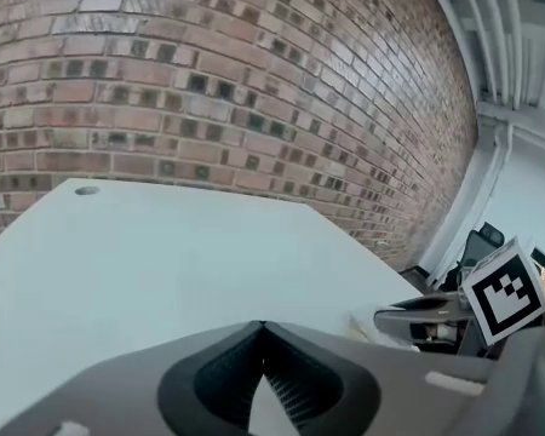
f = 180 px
Q1. Is the spot at (217, 296) less than 0.1 m out from the lens?
A1. No

Q2. In this picture, how far from the camera is the spot at (207, 185) in m?
A2. 0.540 m

Q3. What margin of depth does the spot at (308, 216) have over the spot at (188, 87) in m?
A3. 0.210 m

Q4. depth from camera for the spot at (219, 205)
(in m)
A4. 0.452 m

Q5. Find the distance between the spot at (165, 225) and the camera. (in m)
A5. 0.292 m

Q6. Distance of the spot at (195, 166) from the lens in m?
A6. 0.497 m

